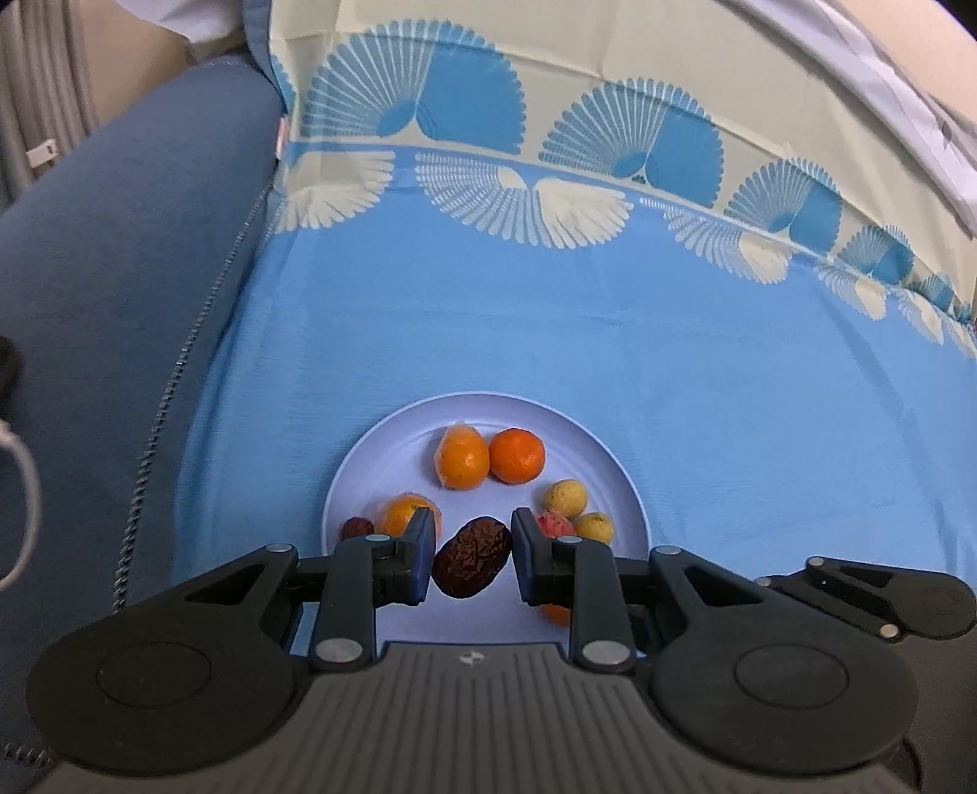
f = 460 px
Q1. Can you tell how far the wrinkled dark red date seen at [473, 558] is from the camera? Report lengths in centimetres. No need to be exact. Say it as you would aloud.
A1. Thirteen centimetres

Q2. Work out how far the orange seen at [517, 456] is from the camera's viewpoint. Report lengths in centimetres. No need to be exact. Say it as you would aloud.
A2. Twenty-nine centimetres

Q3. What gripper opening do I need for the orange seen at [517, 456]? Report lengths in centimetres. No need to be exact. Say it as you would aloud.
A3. Four centimetres

